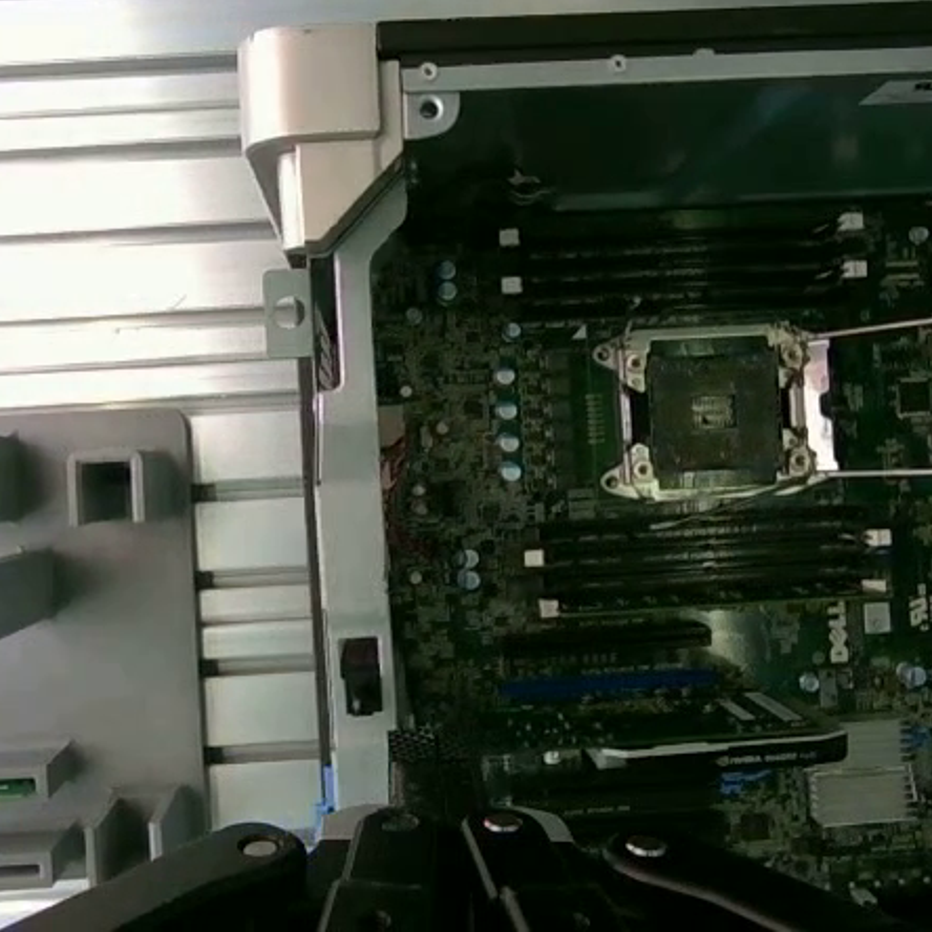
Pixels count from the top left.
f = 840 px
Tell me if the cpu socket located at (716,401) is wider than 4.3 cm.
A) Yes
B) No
A
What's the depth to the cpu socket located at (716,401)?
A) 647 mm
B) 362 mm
B
